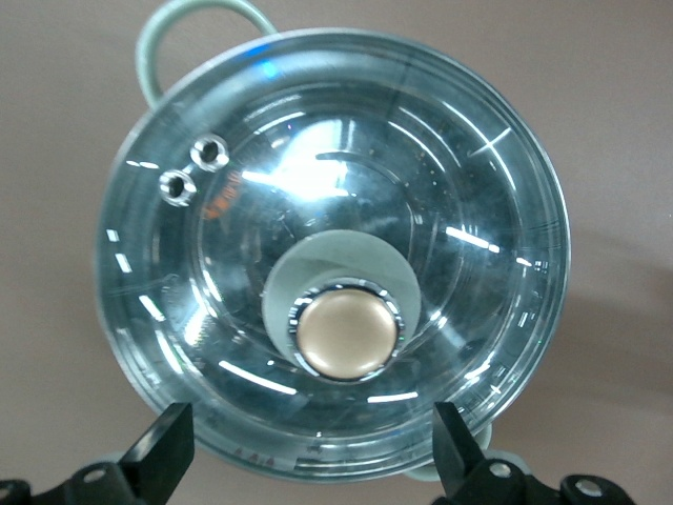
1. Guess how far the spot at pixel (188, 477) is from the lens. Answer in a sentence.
Seen from the camera, the spot at pixel (188, 477) lies at a depth of 39.1 cm.
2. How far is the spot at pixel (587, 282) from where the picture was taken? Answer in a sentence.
From where the picture was taken, the spot at pixel (587, 282) is about 37.0 cm away.
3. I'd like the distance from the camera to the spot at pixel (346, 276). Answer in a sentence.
By my estimate, the spot at pixel (346, 276) is 15.9 cm from the camera.
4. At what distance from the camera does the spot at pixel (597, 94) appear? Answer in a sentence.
The distance from the camera to the spot at pixel (597, 94) is 32.9 cm.
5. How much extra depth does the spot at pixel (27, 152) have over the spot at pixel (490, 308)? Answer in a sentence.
The spot at pixel (27, 152) is more remote from the camera than the spot at pixel (490, 308) by 6.1 cm.
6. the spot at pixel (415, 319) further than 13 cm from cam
yes
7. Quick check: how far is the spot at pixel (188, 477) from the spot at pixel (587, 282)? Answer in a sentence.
A string stretched from the spot at pixel (188, 477) to the spot at pixel (587, 282) would measure 41.8 cm.
